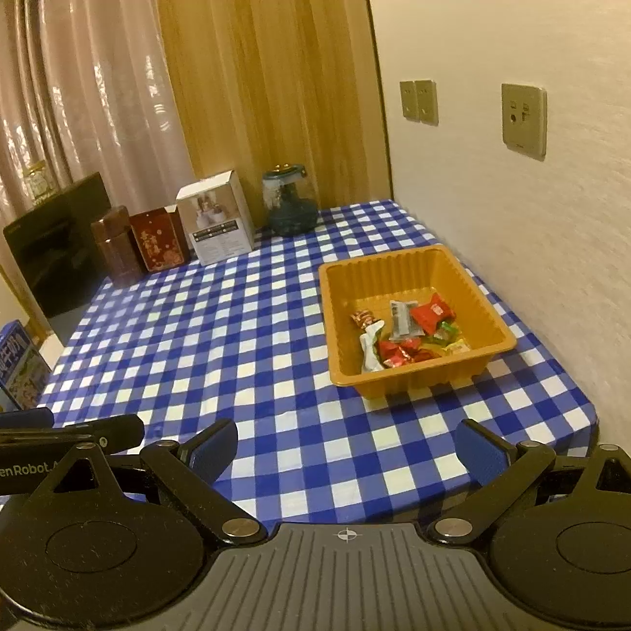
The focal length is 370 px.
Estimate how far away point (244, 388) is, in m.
0.482
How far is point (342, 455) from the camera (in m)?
0.378
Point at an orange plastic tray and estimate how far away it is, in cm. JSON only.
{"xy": [373, 281], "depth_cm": 58.9}
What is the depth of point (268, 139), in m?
0.792
